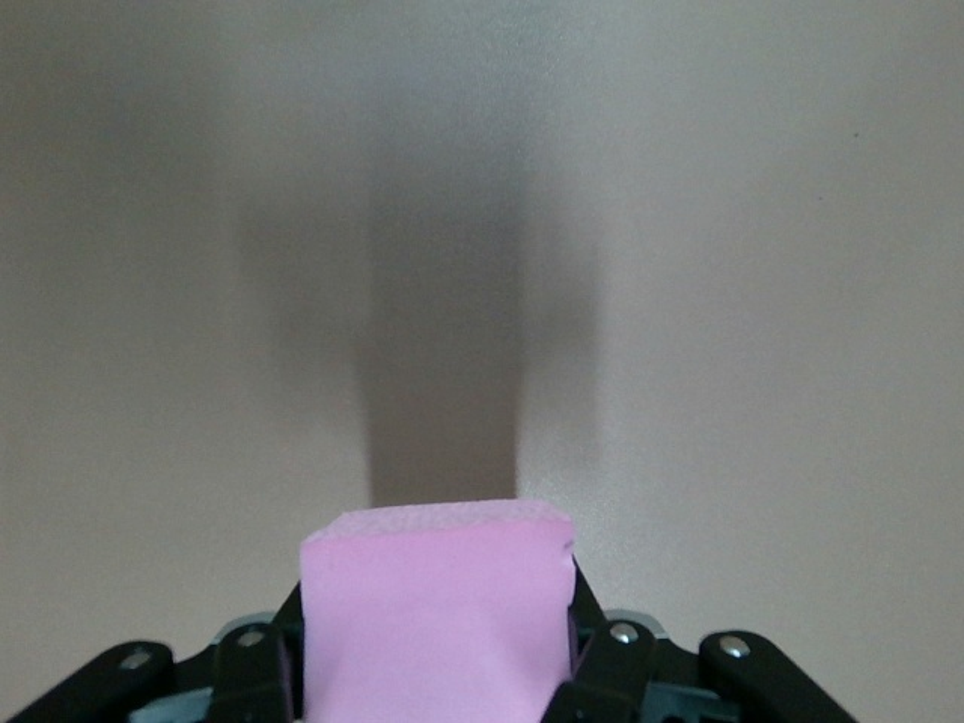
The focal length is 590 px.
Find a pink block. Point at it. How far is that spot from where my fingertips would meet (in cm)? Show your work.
Where the fingertips would meet: at (447, 576), depth ≈ 16.4 cm
Pink block: at (437, 603), depth ≈ 11.6 cm
Ahead = object depth - fingertip depth = 11.6 - 16.4 = -4.8 cm
Right of the fingertips ≈ 0.1 cm
Down from the fingertips ≈ -1.2 cm
Straight-line distance = √(ahead² + right² + down²) = √((-4.8)² + 0.1² + (-1.2)²) = 4.9 cm
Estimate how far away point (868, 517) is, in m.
0.24
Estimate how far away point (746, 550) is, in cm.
24.5
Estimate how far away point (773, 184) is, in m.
0.24
